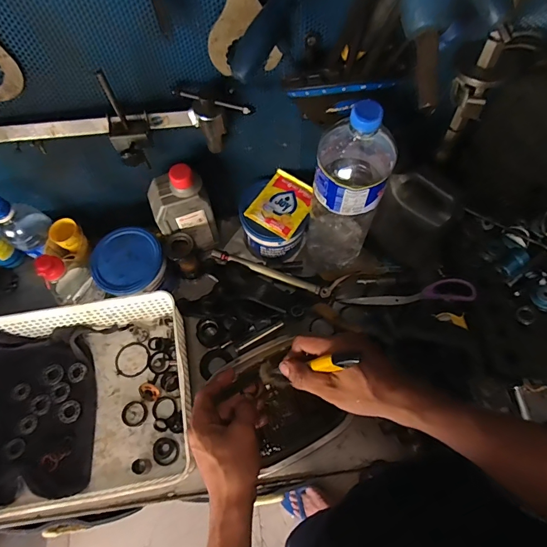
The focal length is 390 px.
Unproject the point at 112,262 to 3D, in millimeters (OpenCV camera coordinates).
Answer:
(-229, -16, 559)

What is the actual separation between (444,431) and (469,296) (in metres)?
0.241

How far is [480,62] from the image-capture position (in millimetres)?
425

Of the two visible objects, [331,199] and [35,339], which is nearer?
[331,199]

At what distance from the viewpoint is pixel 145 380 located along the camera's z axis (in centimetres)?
58.1

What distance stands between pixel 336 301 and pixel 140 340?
0.314 meters

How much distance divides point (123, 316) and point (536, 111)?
24.46 inches

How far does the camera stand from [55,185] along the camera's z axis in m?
0.569

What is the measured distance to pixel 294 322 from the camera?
603 mm

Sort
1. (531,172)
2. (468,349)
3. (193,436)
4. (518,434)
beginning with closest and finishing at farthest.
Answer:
1. (518,434)
2. (193,436)
3. (468,349)
4. (531,172)

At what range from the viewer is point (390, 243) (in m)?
0.601

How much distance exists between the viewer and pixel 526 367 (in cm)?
50.4

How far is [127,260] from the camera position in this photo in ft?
1.840

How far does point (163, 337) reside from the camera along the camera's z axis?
1.957 ft

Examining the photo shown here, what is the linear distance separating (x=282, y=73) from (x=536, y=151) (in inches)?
14.76

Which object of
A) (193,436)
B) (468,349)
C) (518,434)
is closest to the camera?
(518,434)

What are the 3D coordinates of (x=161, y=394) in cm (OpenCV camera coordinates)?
(-16.1, 17.3, 56.2)

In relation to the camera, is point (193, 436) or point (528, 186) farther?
point (528, 186)

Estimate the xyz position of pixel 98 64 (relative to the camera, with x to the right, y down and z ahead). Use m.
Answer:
(-0.184, -0.220, 0.412)

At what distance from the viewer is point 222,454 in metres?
0.405

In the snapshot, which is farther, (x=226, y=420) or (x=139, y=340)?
(x=139, y=340)

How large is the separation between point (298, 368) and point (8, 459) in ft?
1.394

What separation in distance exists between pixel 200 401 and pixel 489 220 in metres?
0.500
